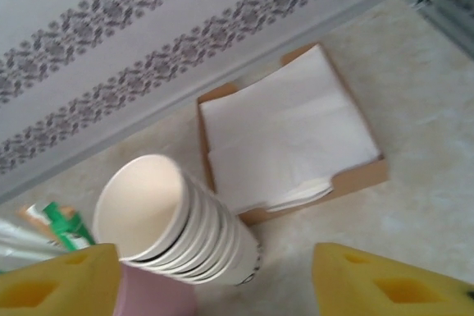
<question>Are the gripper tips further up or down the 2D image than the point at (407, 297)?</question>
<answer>up</answer>
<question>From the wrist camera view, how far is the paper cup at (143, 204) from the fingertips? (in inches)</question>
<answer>~8.1in</answer>
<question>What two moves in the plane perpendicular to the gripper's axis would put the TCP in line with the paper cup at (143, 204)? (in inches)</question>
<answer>left 2.5in and down 4.2in</answer>
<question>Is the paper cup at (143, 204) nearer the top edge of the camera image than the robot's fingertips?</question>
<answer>yes</answer>
